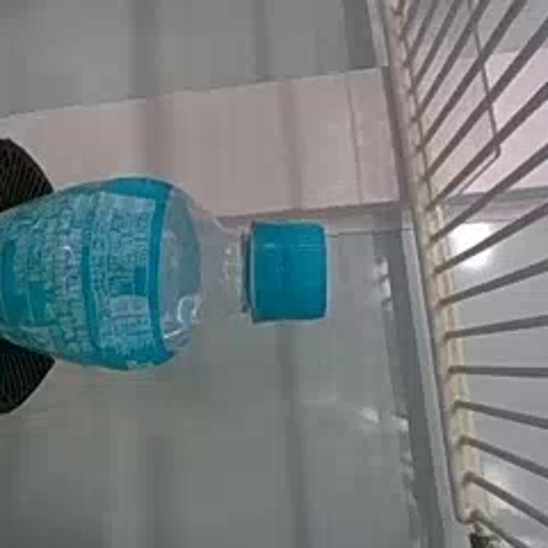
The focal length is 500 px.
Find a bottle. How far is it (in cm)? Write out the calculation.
Position in the image: (94, 272)
Edges: (60, 192), (60, 357)
Size in the image = 357 − 192 = 165 px
True size ≈ 4.5 cm
Depth = focal length × true size / size in the image = 500 × 4.5 / 165 = 13.6 cm
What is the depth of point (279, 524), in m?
0.273
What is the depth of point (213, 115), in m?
0.301
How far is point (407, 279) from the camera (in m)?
0.285
